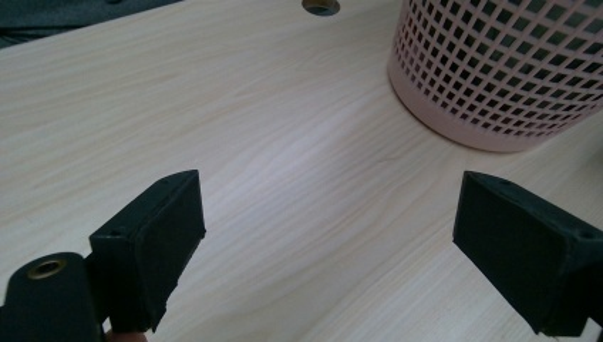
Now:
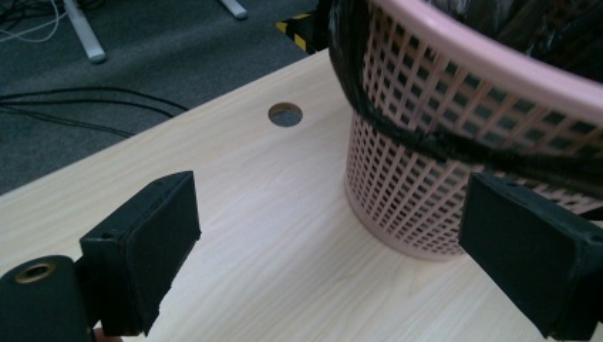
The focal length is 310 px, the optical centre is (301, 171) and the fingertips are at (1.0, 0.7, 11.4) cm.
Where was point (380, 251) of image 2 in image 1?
[427, 138]
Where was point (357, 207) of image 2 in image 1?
[403, 91]
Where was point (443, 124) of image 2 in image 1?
out of view
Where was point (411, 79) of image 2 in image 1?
out of view
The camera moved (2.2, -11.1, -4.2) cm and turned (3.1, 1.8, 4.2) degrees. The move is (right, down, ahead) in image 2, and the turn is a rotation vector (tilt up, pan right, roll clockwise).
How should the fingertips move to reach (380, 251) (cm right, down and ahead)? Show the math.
Match in image 1: (427, 138)
Lens distortion: small
Corrected for the turn = (427, 138) rotated by (-3.1, -1.8, -4.2) degrees = (413, 147)
Parallax in y = 147 − 251 = -104 px
Pixels from centre = 147 − 171 = -24 px
Depth = (focal length × move down − pixels from centre × move ahead) / parallax = (310 × (-11.1) − (-24) × (-4.2)) / (-104) = (-3441 − 100.8) / (-104) = -3541.8 / (-104) = 34.1 cm
Right of the camera = (x − centre x) × depth / focal length = (380 − 301) × 34.1 / 310 = 8.7 cm
Down from the camera = (y − centre y) × depth / focal length = (251 − 171) × 34.1 / 310 = 8.8 cm
From the fingertips = (right, down, depth) − fingertips = (8.7, 8.8, 34.1) − (1.0, 0.7, 11.4) = (7.7, 8.1, 22.7) cm
Is that point where the fingertips would close? no
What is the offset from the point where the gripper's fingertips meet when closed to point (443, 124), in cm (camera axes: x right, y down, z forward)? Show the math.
Match in image 1: out of view, so can't triangulate
Estimated depth ≈ 16.9 cm
Right of the camera = (x − centre x) × depth / focal length = (443 − 301) × 16.9 / 310 = 7.7 cm
Down from the camera = (y − centre y) × depth / focal length = (124 − 171) × 16.9 / 310 = -2.6 cm
From the fingertips = (right, down, depth) − fingertips = (7.7, -2.6, 16.9) − (1.0, 0.7, 11.4) = (6.7, -3.3, 5.5) cm
Is that point where the fingertips would close? no
